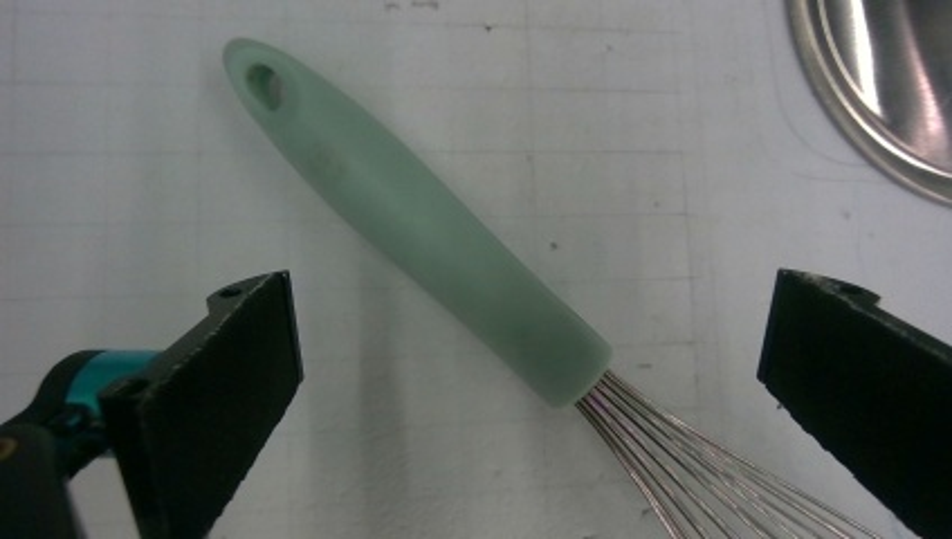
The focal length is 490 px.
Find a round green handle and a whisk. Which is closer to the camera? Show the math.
Round green handle: at (351, 160), depth: about 12.3 cm
Whisk: at (715, 497), depth: about 14.6 cm
Depths: 12.3 < 14.6
Closer to the camera: round green handle
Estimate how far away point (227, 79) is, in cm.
13.9
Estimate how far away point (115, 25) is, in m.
0.137
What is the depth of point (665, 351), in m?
0.147
